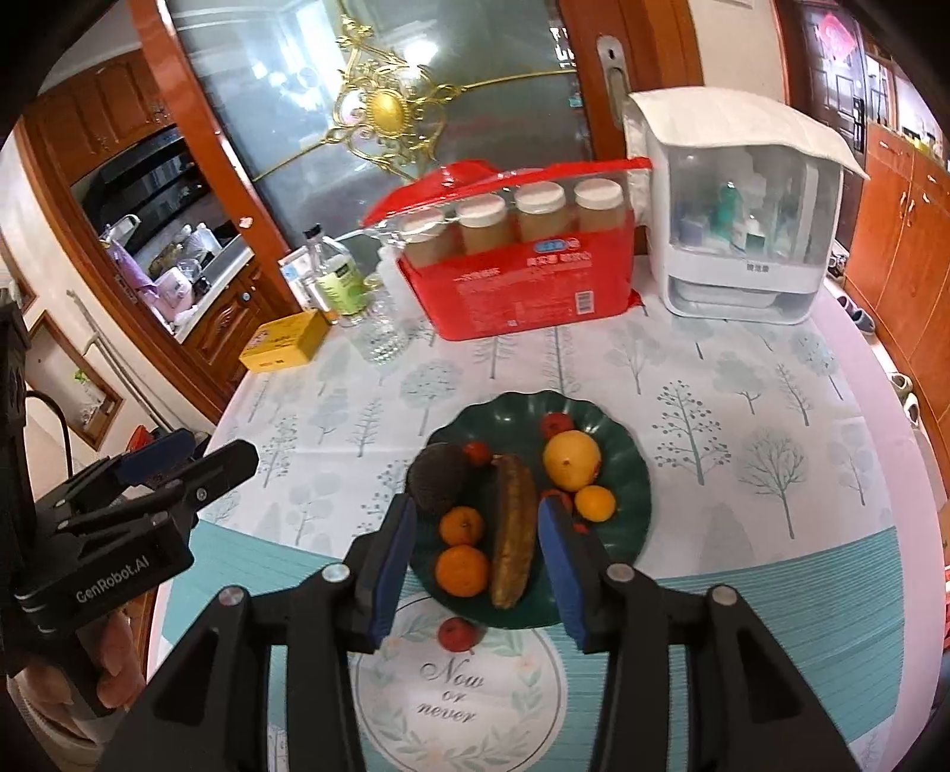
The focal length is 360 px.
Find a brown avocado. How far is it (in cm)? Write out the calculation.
Pixel: (440, 481)
Edges: (421, 450), (457, 505)
Apparent size = sqrt((457 - 421)^2 + (505 - 450)^2) = 66 px
Real size ≈ 6.2 cm
Depth = focal length * real size / apparent size = 360 * 6.2 / 66 = 33.8 cm
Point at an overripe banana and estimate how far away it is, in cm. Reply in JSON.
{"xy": [514, 535], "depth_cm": 28.0}
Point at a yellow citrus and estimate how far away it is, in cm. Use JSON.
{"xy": [572, 461], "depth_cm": 30.7}
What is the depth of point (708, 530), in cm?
27.4
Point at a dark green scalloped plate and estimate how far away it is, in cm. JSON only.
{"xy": [624, 470], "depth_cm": 31.8}
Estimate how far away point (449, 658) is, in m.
0.27
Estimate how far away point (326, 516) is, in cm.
40.0
